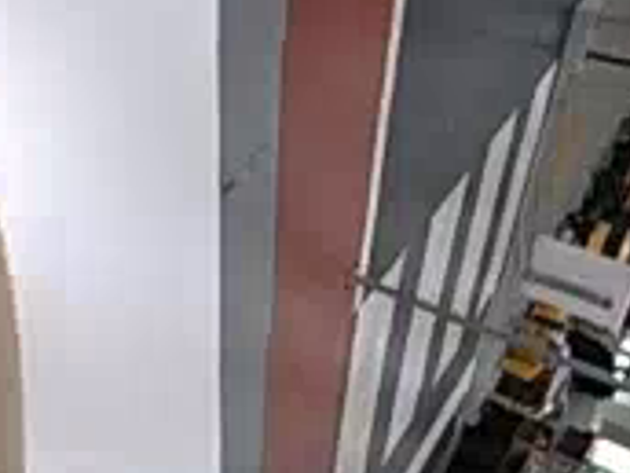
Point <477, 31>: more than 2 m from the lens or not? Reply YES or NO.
YES
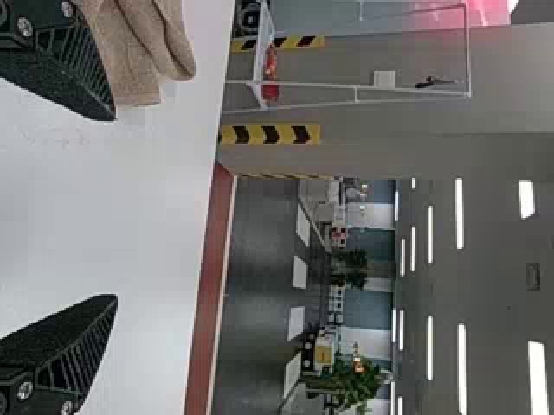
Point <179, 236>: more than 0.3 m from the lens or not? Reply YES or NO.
YES
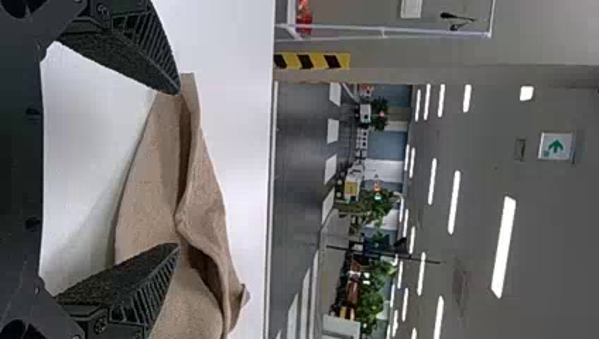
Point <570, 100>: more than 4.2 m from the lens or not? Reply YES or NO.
NO
